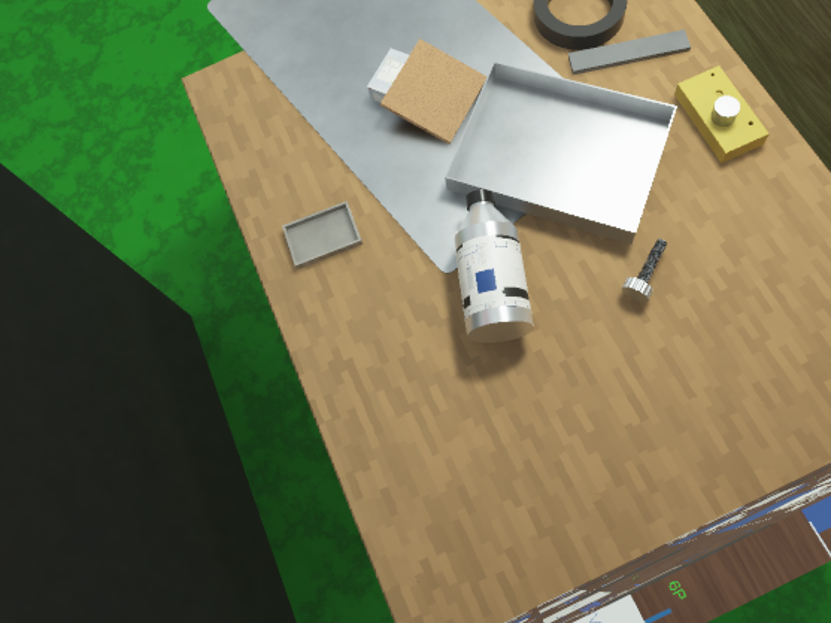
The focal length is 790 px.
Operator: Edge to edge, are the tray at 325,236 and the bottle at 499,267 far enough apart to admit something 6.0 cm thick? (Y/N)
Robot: Y
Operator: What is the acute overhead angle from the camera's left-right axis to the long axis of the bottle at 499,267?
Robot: 84 deg
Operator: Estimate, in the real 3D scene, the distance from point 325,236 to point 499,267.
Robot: 21.3 cm
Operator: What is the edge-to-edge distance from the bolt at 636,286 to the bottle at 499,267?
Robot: 9.5 cm
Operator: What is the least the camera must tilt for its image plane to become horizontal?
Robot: 20 deg
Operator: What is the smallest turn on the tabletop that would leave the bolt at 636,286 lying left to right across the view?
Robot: 59 deg
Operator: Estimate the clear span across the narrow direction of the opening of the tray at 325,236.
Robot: 4.7 cm
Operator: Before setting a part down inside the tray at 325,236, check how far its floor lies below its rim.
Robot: 0.8 cm
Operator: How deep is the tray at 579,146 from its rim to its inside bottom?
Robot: 2.8 cm
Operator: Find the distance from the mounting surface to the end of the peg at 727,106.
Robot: 2.0 cm
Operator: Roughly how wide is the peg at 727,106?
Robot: 2.5 cm
